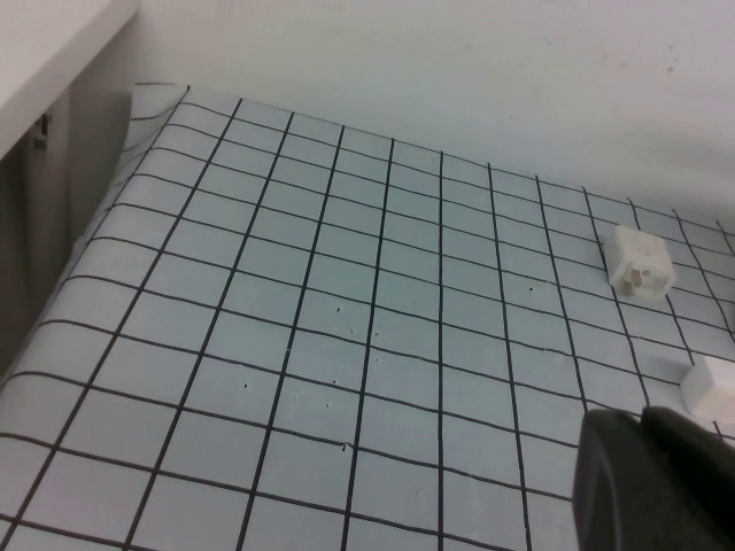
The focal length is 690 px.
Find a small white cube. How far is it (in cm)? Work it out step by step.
Location: (712, 385)
Edge pixels: (707, 357), (707, 419)
Apparent size = 419 - 357 = 62 px
True size ~ 4.4 cm
Distance from the camera = focal length * true size / apparent size = 690 * 4.4 / 62 = 49.0 cm
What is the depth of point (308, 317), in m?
0.470
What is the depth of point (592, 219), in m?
0.678
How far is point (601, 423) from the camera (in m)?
0.105
